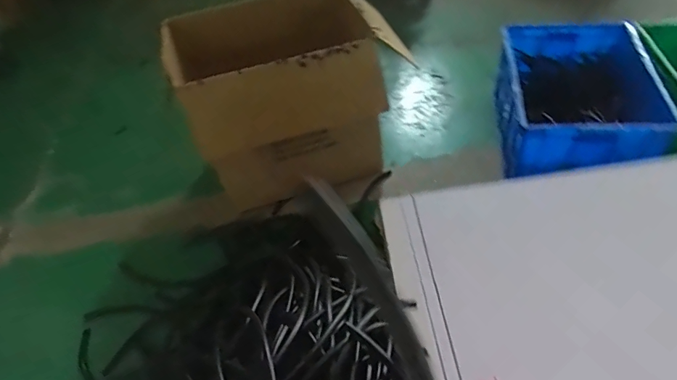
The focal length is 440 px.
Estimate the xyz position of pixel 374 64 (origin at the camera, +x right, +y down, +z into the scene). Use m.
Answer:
(0.097, -0.329, 1.163)

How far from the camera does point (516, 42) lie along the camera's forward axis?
4.750 ft

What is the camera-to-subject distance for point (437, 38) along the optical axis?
6.471 feet

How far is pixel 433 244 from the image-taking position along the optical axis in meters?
0.974

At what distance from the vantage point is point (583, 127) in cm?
115.2

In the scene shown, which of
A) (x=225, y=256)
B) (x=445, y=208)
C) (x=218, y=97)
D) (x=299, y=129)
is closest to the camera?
(x=445, y=208)

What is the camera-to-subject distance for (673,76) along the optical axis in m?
1.214

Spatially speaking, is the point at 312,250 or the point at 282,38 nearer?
the point at 312,250

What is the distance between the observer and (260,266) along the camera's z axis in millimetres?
1239

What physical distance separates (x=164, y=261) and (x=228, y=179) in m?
0.316

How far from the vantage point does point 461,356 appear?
3.213 ft

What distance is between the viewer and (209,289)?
49.18 inches

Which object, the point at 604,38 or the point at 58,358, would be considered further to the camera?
the point at 604,38

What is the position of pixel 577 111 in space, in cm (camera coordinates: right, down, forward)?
(78.1, -25.7, 140.1)

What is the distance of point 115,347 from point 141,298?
14.5 cm

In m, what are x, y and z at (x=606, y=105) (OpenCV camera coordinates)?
(0.848, -0.268, 1.351)

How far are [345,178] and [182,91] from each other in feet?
1.765

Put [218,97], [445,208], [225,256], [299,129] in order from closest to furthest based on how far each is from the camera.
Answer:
[445,208] < [218,97] < [299,129] < [225,256]

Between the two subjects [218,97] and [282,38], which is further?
[282,38]

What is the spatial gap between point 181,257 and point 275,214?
1.044 feet

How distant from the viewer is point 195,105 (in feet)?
3.838

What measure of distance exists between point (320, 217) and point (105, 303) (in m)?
0.682

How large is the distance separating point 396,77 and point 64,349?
1.362 metres
